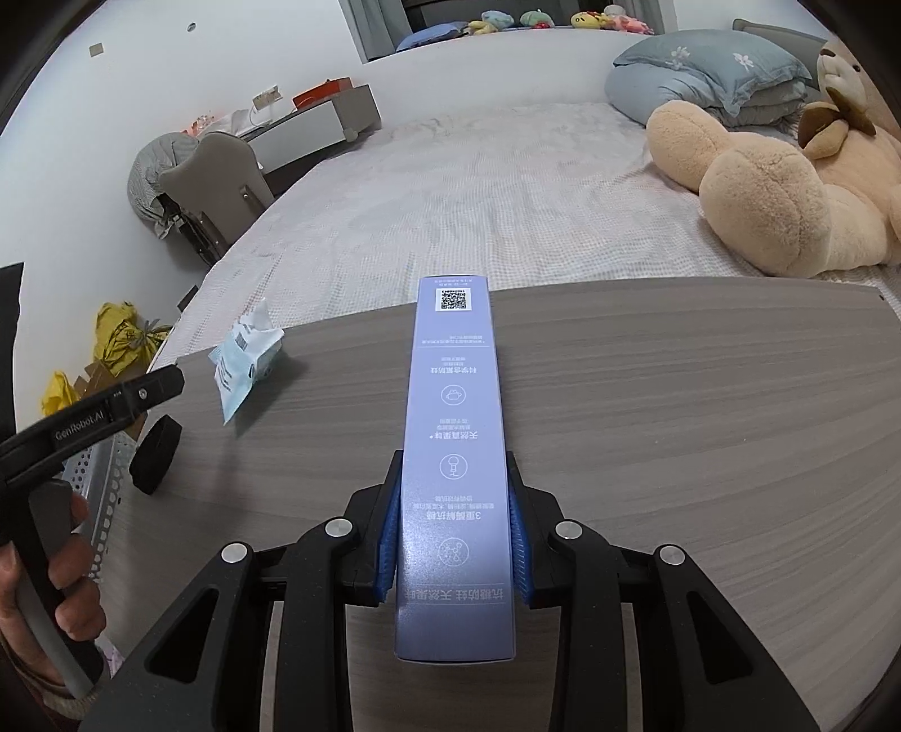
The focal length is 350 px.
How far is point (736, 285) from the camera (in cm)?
17.6
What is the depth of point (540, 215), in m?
0.457
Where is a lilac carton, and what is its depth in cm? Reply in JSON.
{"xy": [455, 567], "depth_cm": 8.1}
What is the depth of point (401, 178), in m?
0.701
